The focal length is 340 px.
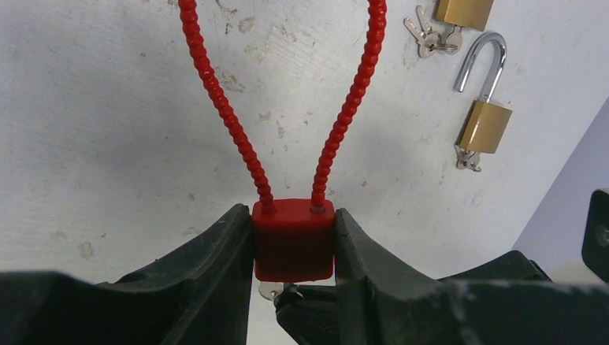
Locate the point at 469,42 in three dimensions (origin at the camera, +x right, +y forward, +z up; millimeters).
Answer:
(148, 303, 116)

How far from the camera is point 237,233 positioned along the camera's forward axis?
0.11m

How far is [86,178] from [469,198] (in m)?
0.42

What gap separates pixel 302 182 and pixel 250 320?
0.443 ft

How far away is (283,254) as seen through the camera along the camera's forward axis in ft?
0.44

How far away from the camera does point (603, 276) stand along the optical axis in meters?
0.16

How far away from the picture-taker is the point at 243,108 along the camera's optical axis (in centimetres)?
20.7

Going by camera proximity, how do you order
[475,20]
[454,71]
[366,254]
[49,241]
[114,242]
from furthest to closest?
[454,71]
[475,20]
[114,242]
[49,241]
[366,254]

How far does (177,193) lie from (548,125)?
1.682 ft

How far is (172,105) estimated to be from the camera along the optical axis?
0.599 ft

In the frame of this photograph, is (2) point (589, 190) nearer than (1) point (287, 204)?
No

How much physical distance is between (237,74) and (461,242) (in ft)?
1.37

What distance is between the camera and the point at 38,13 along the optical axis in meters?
0.14

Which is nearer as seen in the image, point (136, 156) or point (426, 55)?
point (136, 156)

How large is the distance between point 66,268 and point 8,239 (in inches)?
1.29

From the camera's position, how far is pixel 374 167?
301 mm

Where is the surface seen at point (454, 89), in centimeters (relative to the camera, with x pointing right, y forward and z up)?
(14.1, 31.9, 7.8)

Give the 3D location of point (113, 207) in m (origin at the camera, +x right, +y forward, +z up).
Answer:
(-0.106, 0.188, -0.019)

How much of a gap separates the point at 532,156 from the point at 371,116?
360 millimetres

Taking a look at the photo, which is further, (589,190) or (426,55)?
(589,190)

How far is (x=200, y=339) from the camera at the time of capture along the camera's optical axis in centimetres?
7.0

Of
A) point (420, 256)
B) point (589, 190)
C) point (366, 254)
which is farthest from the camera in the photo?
point (589, 190)

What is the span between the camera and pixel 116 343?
4.6cm
